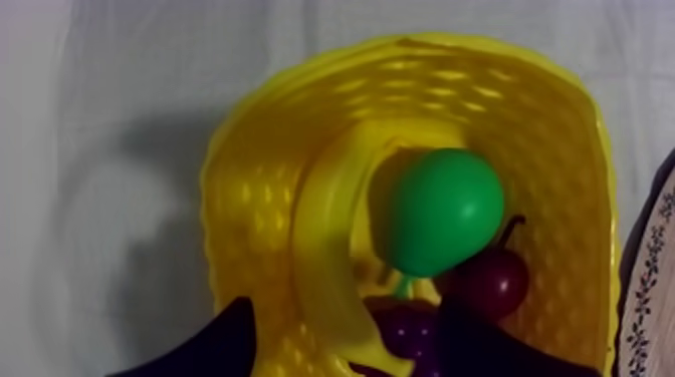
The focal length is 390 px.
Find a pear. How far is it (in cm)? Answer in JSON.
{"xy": [443, 211], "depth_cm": 21.7}
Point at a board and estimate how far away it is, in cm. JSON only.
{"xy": [655, 267], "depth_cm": 23.7}
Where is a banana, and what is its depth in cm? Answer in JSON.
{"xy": [322, 251], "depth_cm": 24.5}
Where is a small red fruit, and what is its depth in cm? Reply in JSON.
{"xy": [496, 283], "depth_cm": 22.2}
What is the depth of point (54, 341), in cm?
27.6
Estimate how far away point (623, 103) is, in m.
0.25
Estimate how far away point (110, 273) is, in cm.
29.9
